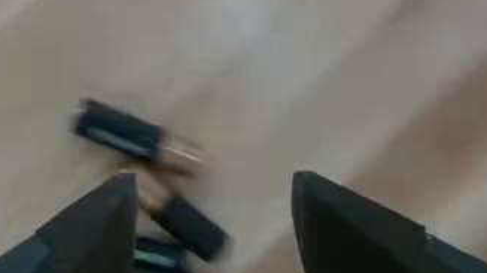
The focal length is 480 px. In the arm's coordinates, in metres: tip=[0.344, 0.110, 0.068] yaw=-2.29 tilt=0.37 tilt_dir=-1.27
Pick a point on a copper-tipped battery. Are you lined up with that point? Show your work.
Copper-tipped battery: pixel (109, 127)
Going straight down, the gripper lands at: (164, 156)
Error right in the image ≈ -0.021 m
Error up in the image ≈ 0.012 m
Image right, in the arm's axes = (cos(yaw), sin(yaw)) = (cos(-2.29), sin(-2.29)) = (-0.659, -0.752)
Image up, in the arm's axes = (-sin(yaw), cos(yaw)) = (0.752, -0.659)
Move = error right · image right + error up · image up = -0.021 · (-0.659, -0.752) + 0.012 · (0.752, -0.659) = (0.023, 0.008) m
Goal = tip + move = (0.344, 0.110) + (0.023, 0.008) = (0.367, 0.118) m
Distance to move = √(0.023² + 0.008²) = 0.024 m
Lined up (within 0.02 m)? 0.024 ≥ 0.02, so no
